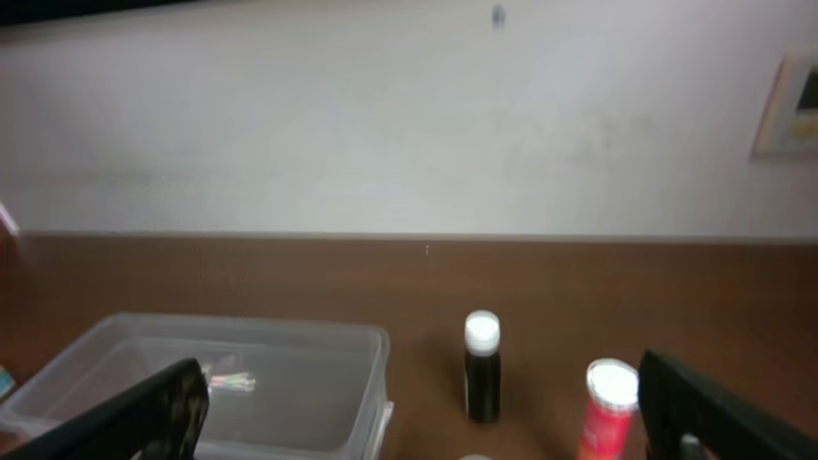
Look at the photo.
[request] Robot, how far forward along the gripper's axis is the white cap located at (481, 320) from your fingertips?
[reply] about 0.226 m
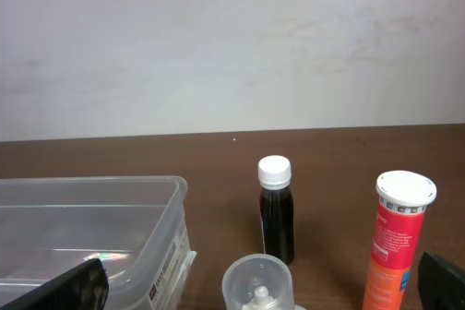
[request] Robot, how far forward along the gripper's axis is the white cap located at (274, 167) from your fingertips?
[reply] about 0.173 m
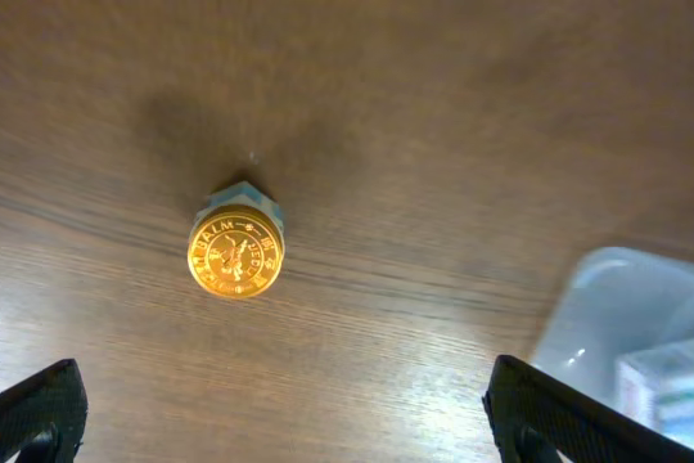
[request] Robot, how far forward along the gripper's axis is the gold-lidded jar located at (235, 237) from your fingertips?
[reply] about 0.080 m
